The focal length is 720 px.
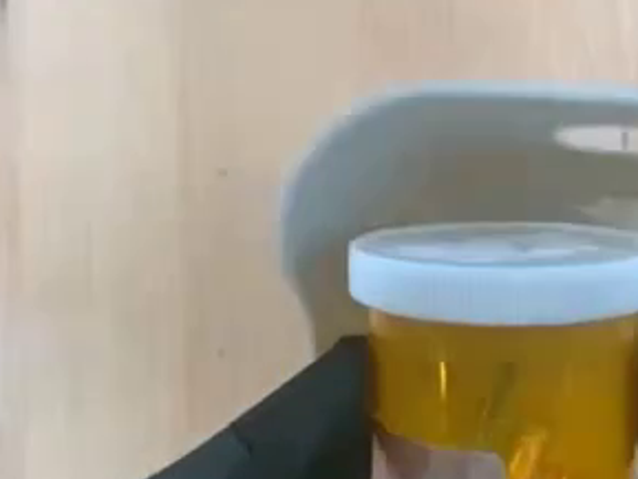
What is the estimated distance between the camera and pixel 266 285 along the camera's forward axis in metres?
0.18

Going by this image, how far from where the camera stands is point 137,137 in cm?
19.4

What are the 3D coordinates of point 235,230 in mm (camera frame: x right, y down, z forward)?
(-20, -2, 187)

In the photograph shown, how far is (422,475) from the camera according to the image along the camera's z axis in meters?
0.09

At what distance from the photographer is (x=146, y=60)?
193 millimetres

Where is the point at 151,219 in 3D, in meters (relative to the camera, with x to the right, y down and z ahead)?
(-0.042, -0.005, 0.193)

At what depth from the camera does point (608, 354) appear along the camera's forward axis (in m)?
0.08

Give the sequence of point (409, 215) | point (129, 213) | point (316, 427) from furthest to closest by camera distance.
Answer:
point (129, 213) → point (409, 215) → point (316, 427)

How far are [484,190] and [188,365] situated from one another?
0.288 feet

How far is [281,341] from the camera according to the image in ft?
0.60

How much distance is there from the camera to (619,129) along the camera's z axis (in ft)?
0.52

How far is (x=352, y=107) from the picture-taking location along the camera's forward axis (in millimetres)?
179

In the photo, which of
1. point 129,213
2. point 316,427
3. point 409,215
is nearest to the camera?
point 316,427

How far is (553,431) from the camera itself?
0.08 meters

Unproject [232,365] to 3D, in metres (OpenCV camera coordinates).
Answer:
(-0.021, 0.032, 0.187)

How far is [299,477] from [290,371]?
0.11 m

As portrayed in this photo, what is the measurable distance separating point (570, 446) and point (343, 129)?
0.361 ft

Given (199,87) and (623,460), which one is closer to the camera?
(623,460)

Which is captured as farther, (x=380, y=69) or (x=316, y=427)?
(x=380, y=69)

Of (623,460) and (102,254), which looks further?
(102,254)

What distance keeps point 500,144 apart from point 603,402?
0.305 ft

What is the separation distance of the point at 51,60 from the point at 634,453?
17.4 cm

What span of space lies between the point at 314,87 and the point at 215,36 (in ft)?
0.10
